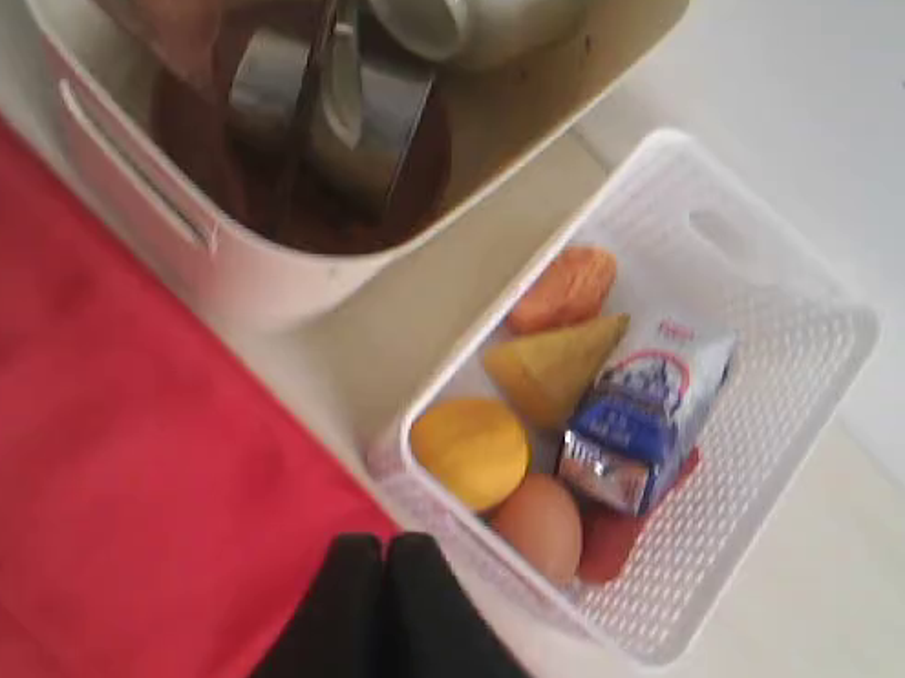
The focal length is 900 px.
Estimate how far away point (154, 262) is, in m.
0.410
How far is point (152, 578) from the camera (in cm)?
38.6
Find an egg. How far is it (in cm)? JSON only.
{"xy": [538, 521], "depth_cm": 40.0}
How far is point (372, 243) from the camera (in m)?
0.439
